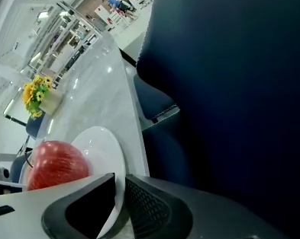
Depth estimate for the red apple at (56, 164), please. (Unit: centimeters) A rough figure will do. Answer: 10
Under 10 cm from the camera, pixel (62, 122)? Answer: No.
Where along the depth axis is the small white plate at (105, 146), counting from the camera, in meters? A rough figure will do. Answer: 0.13
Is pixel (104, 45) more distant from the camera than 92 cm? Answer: No.
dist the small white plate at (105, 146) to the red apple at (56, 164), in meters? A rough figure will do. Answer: 0.06
